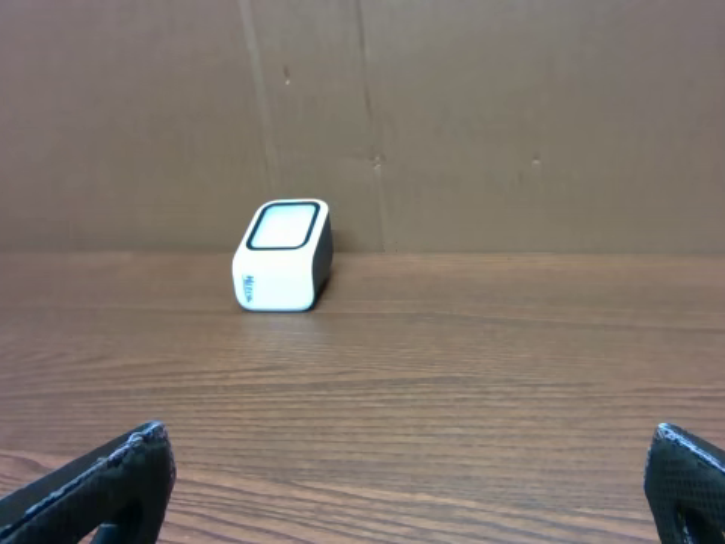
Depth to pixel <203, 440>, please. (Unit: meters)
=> Approximately 0.380 meters.
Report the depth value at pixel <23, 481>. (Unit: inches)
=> Approximately 14.5 inches.
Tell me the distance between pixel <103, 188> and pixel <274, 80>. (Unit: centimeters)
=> Approximately 32.8 centimeters.
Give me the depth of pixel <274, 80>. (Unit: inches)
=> Approximately 24.5 inches.
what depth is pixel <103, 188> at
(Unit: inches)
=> Approximately 30.0 inches.
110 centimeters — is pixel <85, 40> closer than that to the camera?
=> Yes.
